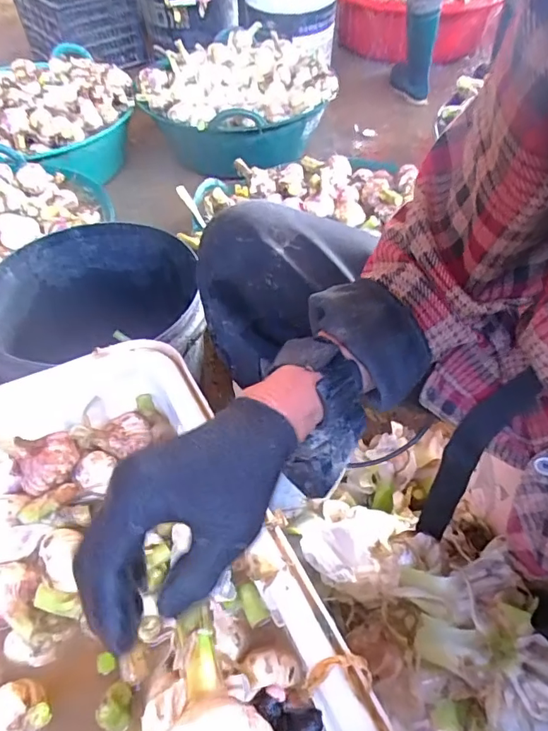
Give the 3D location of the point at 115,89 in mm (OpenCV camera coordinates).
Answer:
(-399, -696, 1231)

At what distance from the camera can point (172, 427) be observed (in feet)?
1.70

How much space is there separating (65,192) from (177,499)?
961 mm

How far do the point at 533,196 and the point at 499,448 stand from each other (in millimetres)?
234

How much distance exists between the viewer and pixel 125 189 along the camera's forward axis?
4.551 feet

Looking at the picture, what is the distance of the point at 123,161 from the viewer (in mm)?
1316

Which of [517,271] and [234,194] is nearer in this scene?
[517,271]

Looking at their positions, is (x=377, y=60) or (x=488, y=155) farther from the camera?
(x=377, y=60)

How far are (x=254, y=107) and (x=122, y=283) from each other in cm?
66.0

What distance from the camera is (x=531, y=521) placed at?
0.37 m

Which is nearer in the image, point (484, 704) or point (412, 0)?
point (484, 704)

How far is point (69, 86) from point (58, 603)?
52.17 inches

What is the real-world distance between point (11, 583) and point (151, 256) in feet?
1.71

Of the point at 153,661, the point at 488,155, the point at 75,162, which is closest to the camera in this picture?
the point at 488,155

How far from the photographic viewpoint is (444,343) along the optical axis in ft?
1.04

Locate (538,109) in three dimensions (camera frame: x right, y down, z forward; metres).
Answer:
(0.114, -0.110, 0.210)

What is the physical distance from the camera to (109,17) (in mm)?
1629

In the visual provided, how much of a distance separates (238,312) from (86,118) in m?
1.03

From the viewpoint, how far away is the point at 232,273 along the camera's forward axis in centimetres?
44.2

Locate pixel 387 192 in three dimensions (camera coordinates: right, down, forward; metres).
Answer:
(0.217, -0.331, 0.933)

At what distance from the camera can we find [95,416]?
504 mm

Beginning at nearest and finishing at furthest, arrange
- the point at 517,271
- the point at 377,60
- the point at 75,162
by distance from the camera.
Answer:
the point at 517,271 → the point at 75,162 → the point at 377,60

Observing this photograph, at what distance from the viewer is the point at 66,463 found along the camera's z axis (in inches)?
17.73
